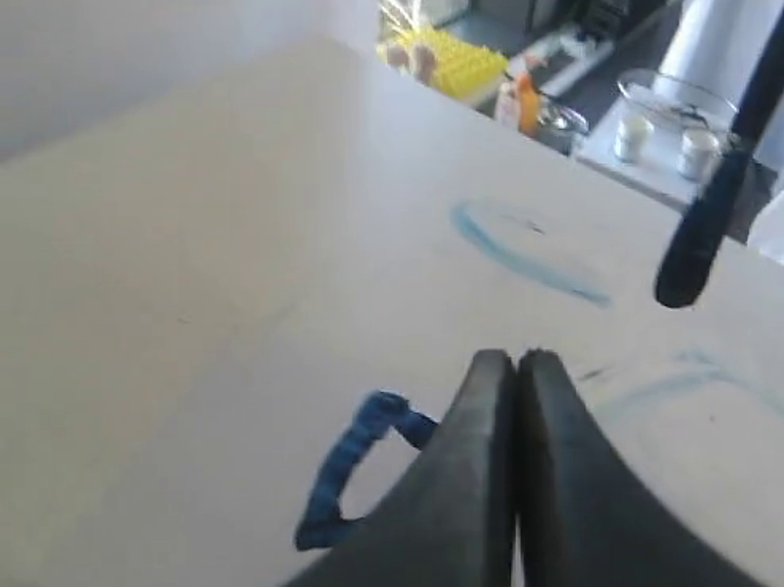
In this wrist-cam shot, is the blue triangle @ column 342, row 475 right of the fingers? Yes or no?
no
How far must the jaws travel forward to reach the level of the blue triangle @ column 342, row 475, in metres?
0.272 m
